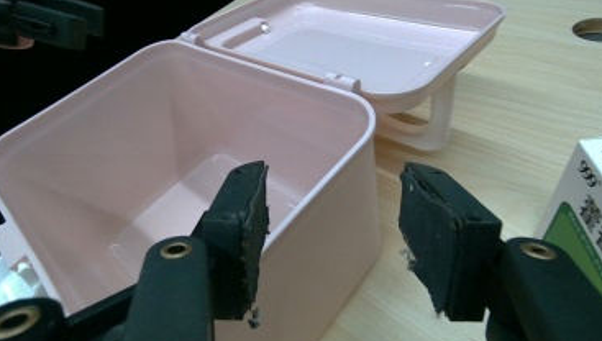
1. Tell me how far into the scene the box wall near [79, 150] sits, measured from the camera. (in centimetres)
around 27.4 centimetres
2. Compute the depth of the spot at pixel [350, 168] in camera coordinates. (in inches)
around 6.3 inches
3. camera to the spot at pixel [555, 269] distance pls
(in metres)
around 0.063 metres
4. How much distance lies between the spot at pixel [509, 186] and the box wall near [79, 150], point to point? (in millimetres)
around 334 millimetres
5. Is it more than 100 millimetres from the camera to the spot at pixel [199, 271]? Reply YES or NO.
NO
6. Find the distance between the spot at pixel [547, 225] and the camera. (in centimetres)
around 22.1 centimetres
